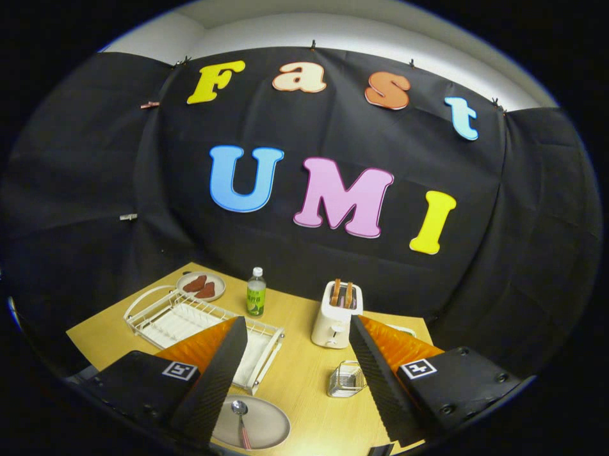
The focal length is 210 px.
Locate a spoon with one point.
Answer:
(240, 410)

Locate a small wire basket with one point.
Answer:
(346, 378)

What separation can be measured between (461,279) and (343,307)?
732 millimetres

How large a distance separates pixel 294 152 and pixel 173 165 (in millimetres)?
583

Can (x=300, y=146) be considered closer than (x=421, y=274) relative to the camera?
Yes

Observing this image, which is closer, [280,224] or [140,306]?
[140,306]

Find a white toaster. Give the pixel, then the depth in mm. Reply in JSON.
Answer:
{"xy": [335, 314], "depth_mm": 504}

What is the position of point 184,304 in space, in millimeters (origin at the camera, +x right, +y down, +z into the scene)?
(-415, 296, 591)

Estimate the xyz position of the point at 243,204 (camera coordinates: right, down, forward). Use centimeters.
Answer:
(-24.9, -10.9, 82.3)

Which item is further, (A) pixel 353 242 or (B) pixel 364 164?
(A) pixel 353 242

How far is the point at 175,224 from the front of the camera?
2.944ft

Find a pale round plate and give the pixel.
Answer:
[264,425]

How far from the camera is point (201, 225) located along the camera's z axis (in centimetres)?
86.6

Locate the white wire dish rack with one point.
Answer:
(187, 321)

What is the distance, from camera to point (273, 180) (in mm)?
790

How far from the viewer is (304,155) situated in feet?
2.48

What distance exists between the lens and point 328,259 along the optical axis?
842 millimetres

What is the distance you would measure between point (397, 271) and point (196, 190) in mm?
964

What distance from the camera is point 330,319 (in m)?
0.50

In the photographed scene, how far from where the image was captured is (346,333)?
503 mm

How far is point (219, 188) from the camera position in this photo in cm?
81.6

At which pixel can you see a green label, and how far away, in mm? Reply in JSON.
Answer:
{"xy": [255, 293], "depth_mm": 593}

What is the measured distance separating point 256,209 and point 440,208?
0.77m
